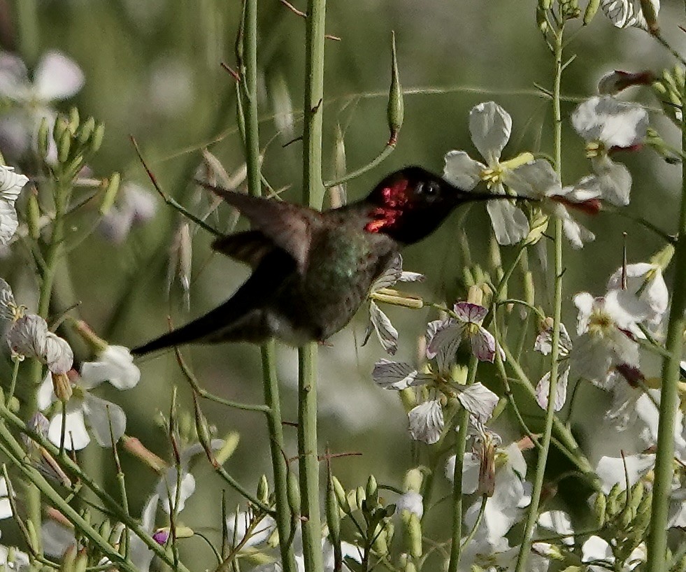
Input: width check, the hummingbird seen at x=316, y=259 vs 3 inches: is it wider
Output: no
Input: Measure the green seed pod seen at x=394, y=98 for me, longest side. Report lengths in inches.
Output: 1.1 inches.
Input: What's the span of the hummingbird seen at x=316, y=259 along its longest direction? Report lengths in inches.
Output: Estimated 4.0 inches.
